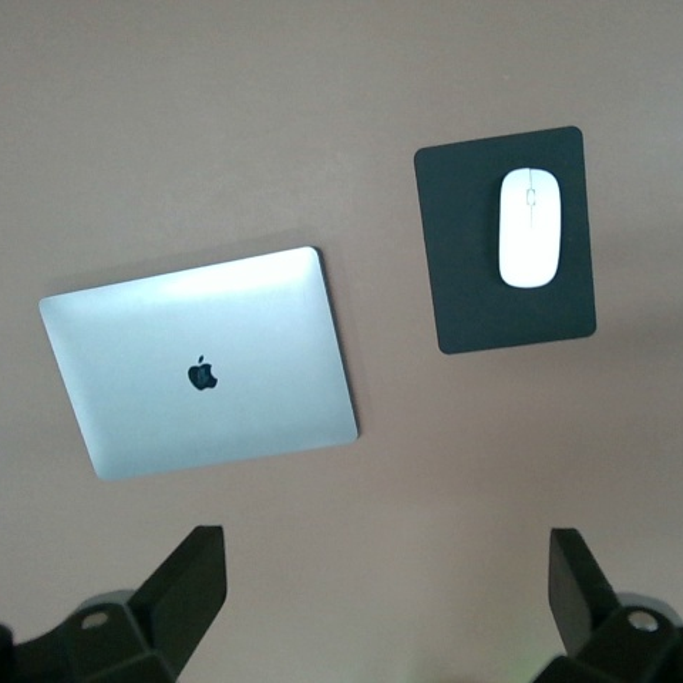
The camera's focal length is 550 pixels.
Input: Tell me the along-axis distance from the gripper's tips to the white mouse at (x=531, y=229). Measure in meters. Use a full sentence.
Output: Along where the gripper points, the separation between its tips and the white mouse at (x=531, y=229) is 0.374 metres.
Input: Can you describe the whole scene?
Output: A closed silver laptop with a dark apple logo lies on a plain brownish surface, to the left. To the upper right is a dark mouse pad with a white mouse on it. Dark gripper parts reach in from the two bottom corners.
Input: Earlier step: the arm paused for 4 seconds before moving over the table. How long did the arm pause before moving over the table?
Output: It paused for 4 seconds.
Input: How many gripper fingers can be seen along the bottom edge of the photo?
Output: There are two gripper fingers.
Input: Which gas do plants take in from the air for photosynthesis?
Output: Carbon dioxide
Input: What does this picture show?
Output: A closed silver laptop and a white computer mouse on a dark mouse pad, seen from above on a plain brownish surface.
